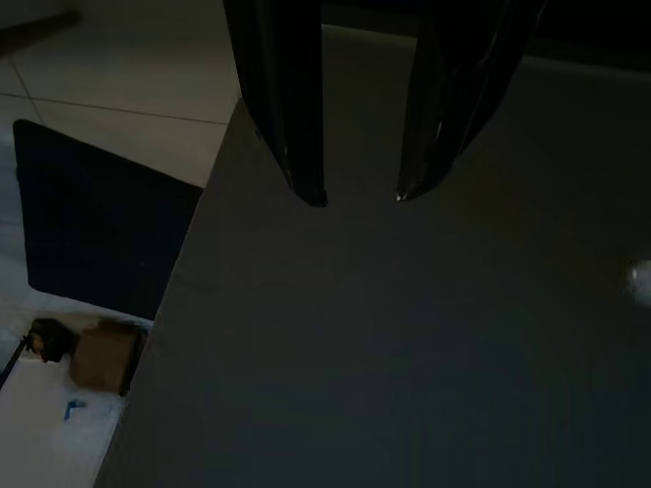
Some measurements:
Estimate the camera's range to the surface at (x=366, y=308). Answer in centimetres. ~35 cm
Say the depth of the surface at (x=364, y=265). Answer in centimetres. ~37 cm
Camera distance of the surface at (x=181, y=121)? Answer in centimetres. ~91 cm
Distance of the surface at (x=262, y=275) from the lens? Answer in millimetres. ~358 mm
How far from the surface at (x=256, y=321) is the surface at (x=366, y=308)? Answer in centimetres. ~9 cm
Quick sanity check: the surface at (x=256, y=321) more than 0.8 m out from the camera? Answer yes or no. no
